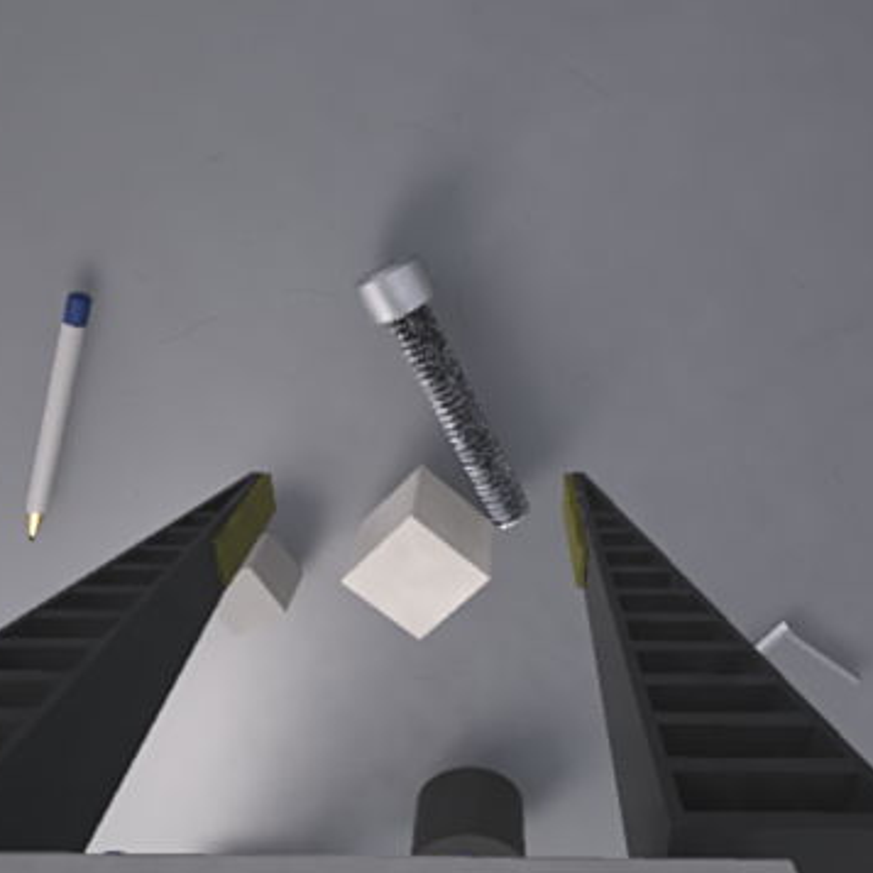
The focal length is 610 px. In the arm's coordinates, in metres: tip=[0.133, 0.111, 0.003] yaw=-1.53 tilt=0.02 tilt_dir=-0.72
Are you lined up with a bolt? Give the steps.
Bolt: at (443, 380)
Spot straight below the gripper: (437, 398)
Offset right in the image: about 0.002 m
Offset up in the image: about 0.008 m
Image right, in the arm's axes = (cos(yaw), sin(yaw)) = (cos(-1.53), sin(-1.53)) = (0.041, -0.999)
Image up, in the arm's axes = (-sin(yaw), cos(yaw)) = (0.999, 0.041)
Move = offset right * image right + offset up * image up = 0.002 * (0.041, -0.999) + 0.008 * (0.999, 0.041) = (0.008, -0.002) m
New position = tip + move = (0.133, 0.111) + (0.008, -0.002) = (0.141, 0.109) m
Length of the move = sqrt(0.008^2 + (-0.002)^2) = 0.008 m
Lined up (within 0.02 m)? 0.008 < 0.02, so yes
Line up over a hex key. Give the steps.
Hex key: at (805, 646)
Spot straight below the gripper: (437, 398)
Offset right in the image: about 0.153 m
Offset up in the image: about -0.118 m
Image right, in the arm's axes = (cos(yaw), sin(yaw)) = (cos(-1.53), sin(-1.53)) = (0.041, -0.999)
Image up, in the arm's axes = (-sin(yaw), cos(yaw)) = (0.999, 0.041)
Move = offset right * image right + offset up * image up = 0.153 * (0.041, -0.999) + (-0.118) * (0.999, 0.041) = (-0.112, -0.158) m
New position = tip + move = (0.133, 0.111) + (-0.112, -0.158) = (0.021, -0.047) m
Length of the move = sqrt((-0.112)^2 + (-0.158)^2) = 0.194 m
Lined up already (within 0.02 m)? 0.194 >= 0.02, so no
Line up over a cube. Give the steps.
Cube: at (419, 553)
Spot straight below the gripper: (437, 398)
Offset right in the image: about -0.007 m
Offset up in the image: about -0.049 m
Image right, in the arm's axes = (cos(yaw), sin(yaw)) = (cos(-1.53), sin(-1.53)) = (0.041, -0.999)
Image up, in the arm's axes = (-sin(yaw), cos(yaw)) = (0.999, 0.041)
Move = offset right * image right + offset up * image up = -0.007 * (0.041, -0.999) + (-0.049) * (0.999, 0.041) = (-0.049, 0.005) m
New position = tip + move = (0.133, 0.111) + (-0.049, 0.005) = (0.084, 0.116) m
Length of the move = sqrt((-0.049)^2 + 0.005^2) = 0.049 m
Lined up already (within 0.02 m)? 0.049 >= 0.02, so no
